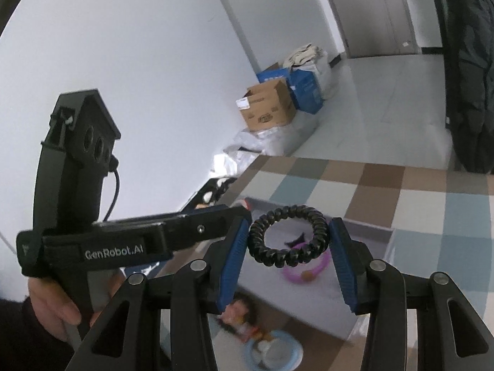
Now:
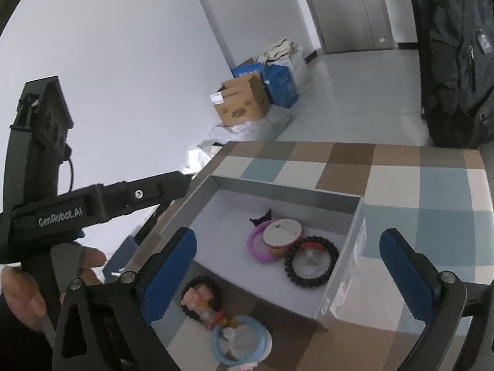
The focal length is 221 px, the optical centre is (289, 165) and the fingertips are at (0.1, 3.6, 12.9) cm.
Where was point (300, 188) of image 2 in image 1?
[335, 217]
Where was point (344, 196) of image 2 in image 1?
[378, 228]
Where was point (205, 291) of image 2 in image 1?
[241, 307]
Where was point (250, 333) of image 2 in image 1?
[283, 346]
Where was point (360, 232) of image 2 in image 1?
[390, 260]
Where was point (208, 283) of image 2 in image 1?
[243, 299]
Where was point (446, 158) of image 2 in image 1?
[470, 184]
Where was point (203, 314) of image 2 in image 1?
[240, 328]
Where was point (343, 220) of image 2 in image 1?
[377, 250]
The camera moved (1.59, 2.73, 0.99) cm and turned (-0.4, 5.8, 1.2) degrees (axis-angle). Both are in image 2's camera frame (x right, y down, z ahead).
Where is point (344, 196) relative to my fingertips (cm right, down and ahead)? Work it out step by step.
Match in image 1: (378, 228)
Lens distortion: too large to triangulate
Estimated depth ~ 16.8 cm
Right of the camera = (x - centre x) * depth / focal length = (344 - 289) * 16.8 / 221 = 4.2 cm
Down from the camera = (y - centre y) * depth / focal length = (196 - 165) * 16.8 / 221 = 2.4 cm
From the fingertips = (right, down, depth) - fingertips = (4.2, 2.4, 16.8) - (0.1, 3.6, 12.9) = (4.1, -1.2, 3.9) cm
Would the fingertips close on that exact spot? no
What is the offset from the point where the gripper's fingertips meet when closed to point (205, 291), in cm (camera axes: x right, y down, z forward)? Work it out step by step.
Match in image 1: (241, 307)
Lens distortion: too large to triangulate
Estimated depth ~ 18.9 cm
Right of the camera ~ -8.7 cm
Down from the camera ~ 13.0 cm
From the fingertips = (right, down, depth) - fingertips = (-8.7, 13.0, 18.9) - (0.1, 3.6, 12.9) = (-8.8, 9.4, 6.0) cm
Would the fingertips close on that exact spot? no
